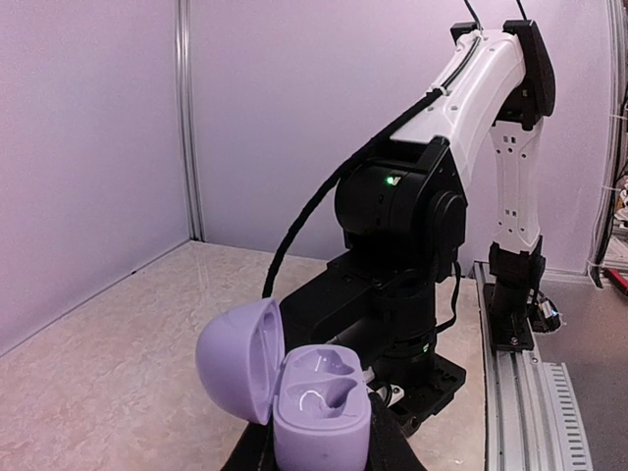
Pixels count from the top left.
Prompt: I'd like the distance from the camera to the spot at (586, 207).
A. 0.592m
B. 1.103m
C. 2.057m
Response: A

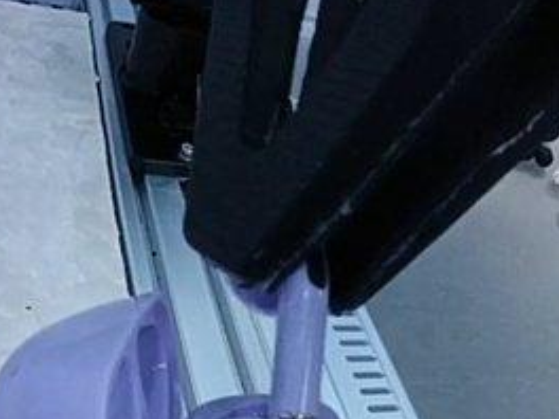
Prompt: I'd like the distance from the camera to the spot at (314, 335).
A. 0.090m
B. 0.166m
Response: A

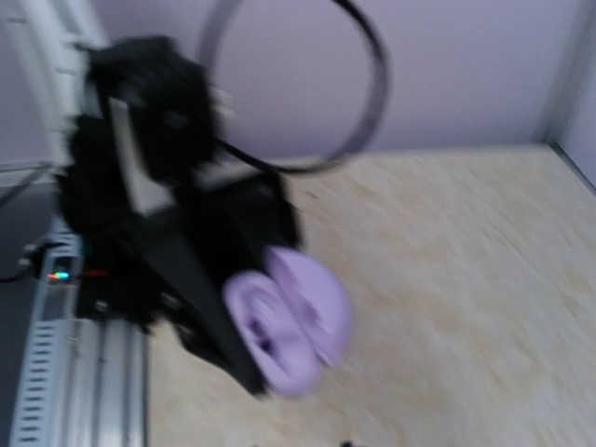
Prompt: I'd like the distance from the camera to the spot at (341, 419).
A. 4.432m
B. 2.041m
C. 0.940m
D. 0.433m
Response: D

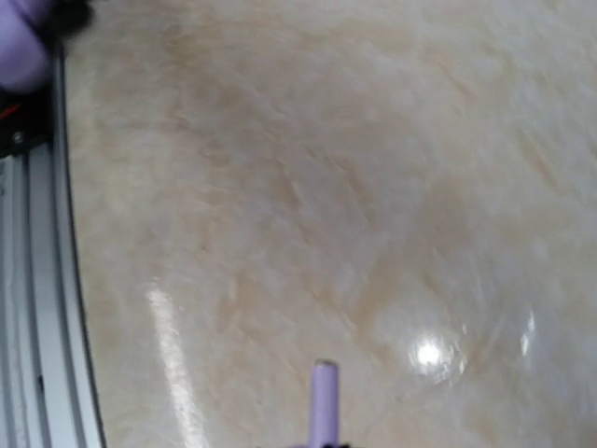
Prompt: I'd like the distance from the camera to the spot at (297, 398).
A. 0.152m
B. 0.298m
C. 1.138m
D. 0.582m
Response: B

